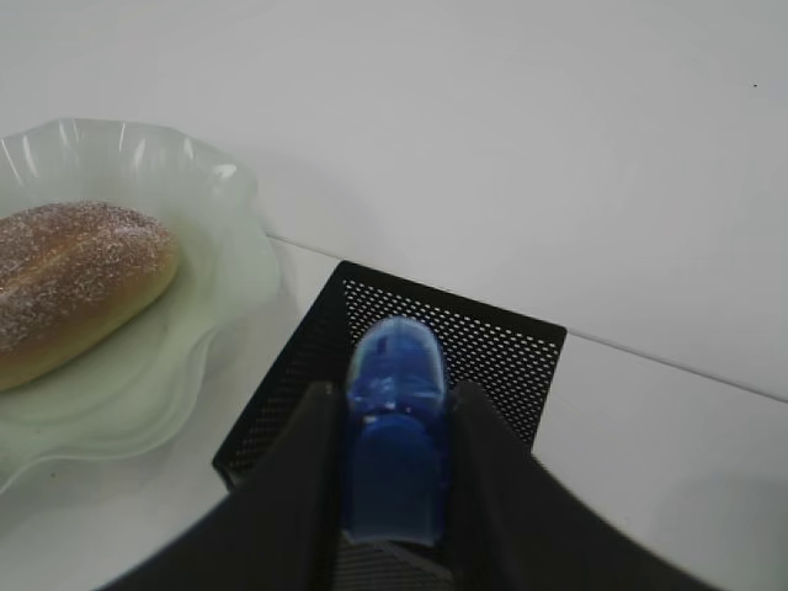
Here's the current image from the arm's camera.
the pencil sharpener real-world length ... 44 mm.
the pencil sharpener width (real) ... 17 mm.
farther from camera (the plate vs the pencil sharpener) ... The plate.
